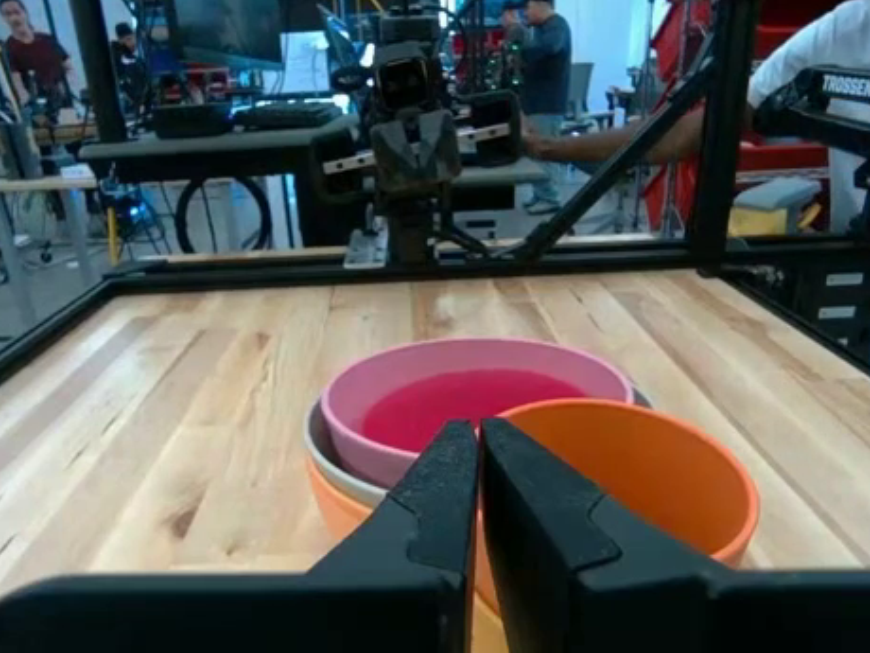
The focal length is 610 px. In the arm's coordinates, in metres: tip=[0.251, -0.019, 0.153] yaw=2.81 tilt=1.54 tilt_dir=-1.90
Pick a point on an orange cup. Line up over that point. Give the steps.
Orange cup: pixel (659, 466)
Spot straight below the gripper: below the image
Error right in the image: about 0.061 m
Error up in the image: about 0.065 m
Image right, in the arm's axes = (cos(yaw), sin(yaw)) = (cos(2.81), sin(2.81)) = (-0.946, 0.326)
Image up, in the arm's axes = (-sin(yaw), cos(yaw)) = (-0.326, -0.946)
Move = error right * image right + error up * image up = 0.061 * (-0.946, 0.326) + 0.065 * (-0.326, -0.946) = (-0.079, -0.042) m
Target = tip + move = (0.251, -0.019) + (-0.079, -0.042) = (0.172, -0.061) m
Length of the move = sqrt((-0.079)^2 + (-0.042)^2) = 0.089 m
Lined up before moving (within 0.02 m)? 0.089 >= 0.02, so no
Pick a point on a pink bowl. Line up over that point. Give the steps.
Pink bowl: pixel (407, 364)
Spot straight below the gripper: below the image
Error right in the image: about -0.023 m
Error up in the image: about 0.236 m
Image right, in the arm's axes = (cos(yaw), sin(yaw)) = (cos(2.81), sin(2.81)) = (-0.946, 0.326)
Image up, in the arm's axes = (-sin(yaw), cos(yaw)) = (-0.326, -0.946)
Move = error right * image right + error up * image up = -0.023 * (-0.946, 0.326) + 0.236 * (-0.326, -0.946) = (-0.055, -0.231) m
Target = tip + move = (0.251, -0.019) + (-0.055, -0.231) = (0.196, -0.250) m
Length of the move = sqrt((-0.055)^2 + (-0.231)^2) = 0.237 m
Lined up before moving (within 0.02 m)? 0.237 >= 0.02, so no
